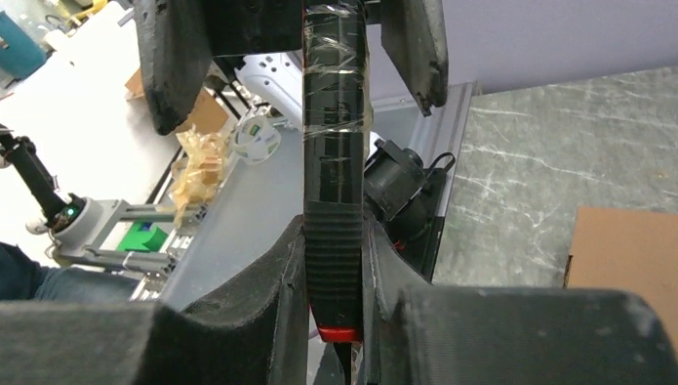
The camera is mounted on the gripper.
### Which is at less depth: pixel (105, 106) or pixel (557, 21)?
Pixel (557, 21)

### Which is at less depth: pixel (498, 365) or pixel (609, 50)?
Pixel (498, 365)

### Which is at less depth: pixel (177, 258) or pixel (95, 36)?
Pixel (177, 258)

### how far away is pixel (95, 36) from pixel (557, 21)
250.2cm

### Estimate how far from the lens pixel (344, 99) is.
11.3cm

